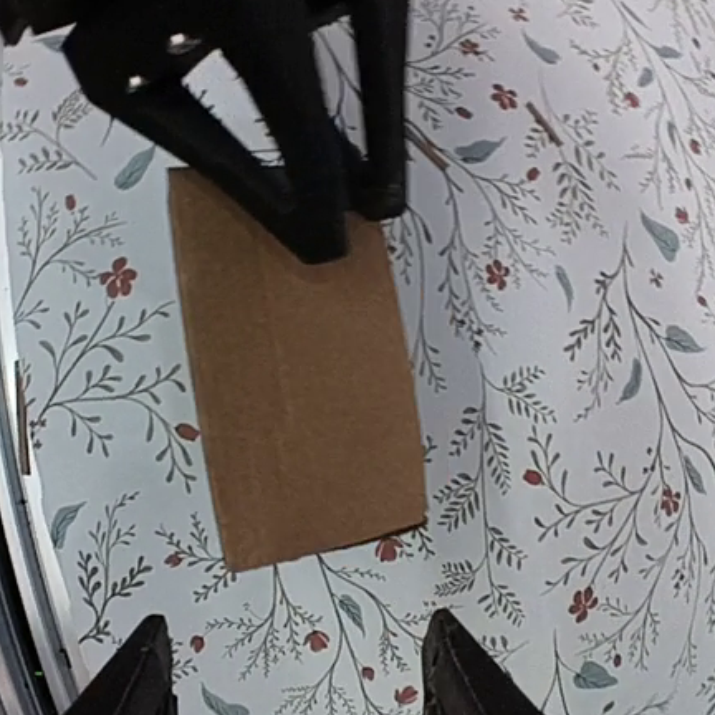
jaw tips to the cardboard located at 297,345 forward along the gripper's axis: 7 cm.
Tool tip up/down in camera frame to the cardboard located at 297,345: Up.
